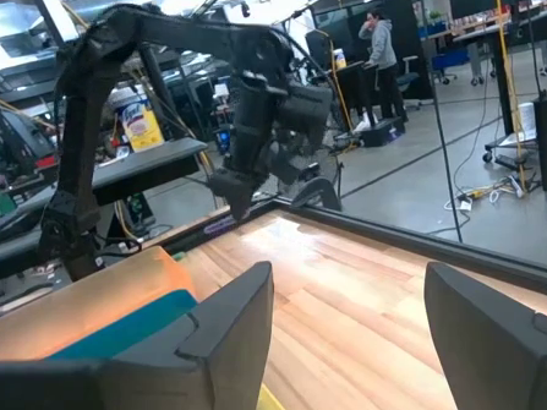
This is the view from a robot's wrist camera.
<question>Estimate the real-world distance between point (472, 124) and point (332, 39).
a. 2.92 m b. 1.76 m</question>
<answer>b</answer>
<question>Checking: how far is point (332, 39) from my camera right now?
a. 4.29 m b. 2.49 m c. 12.77 m d. 7.40 m</question>
<answer>a</answer>
<question>Camera distance of point (510, 240)?
a. 4.17 m b. 6.42 m c. 2.71 m d. 1.76 m</question>
<answer>d</answer>
<question>Which object has the greater depth, point (18, 246) or point (5, 22)?
a. point (18, 246) b. point (5, 22)</question>
<answer>b</answer>
<question>farther from camera: point (472, 124) or point (383, 108)?
a. point (472, 124) b. point (383, 108)</question>
<answer>b</answer>
